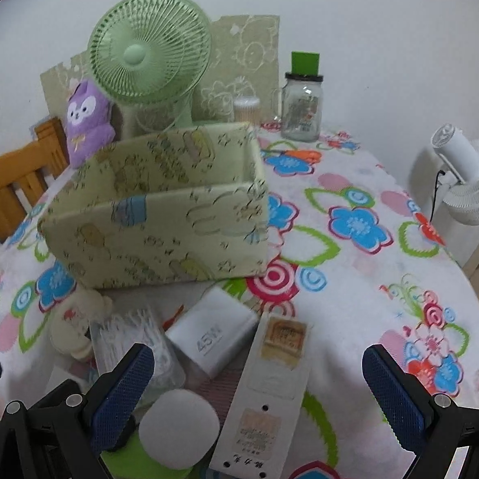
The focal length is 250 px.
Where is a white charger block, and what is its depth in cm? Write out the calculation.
Position in the image: (215, 329)
Opposite edges: (192, 306), (237, 352)
Apparent span = √((237 − 192)² + (352 − 306)²) = 64 px
Physical span ≈ 4.7 cm
Distance from the camera = focal length × physical span ÷ apparent span = 250 × 4.7 ÷ 64 = 18.4 cm
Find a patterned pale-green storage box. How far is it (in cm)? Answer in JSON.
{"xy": [169, 205], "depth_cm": 15.5}
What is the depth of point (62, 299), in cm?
21.8
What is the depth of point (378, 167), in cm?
38.3
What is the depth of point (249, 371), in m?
0.158
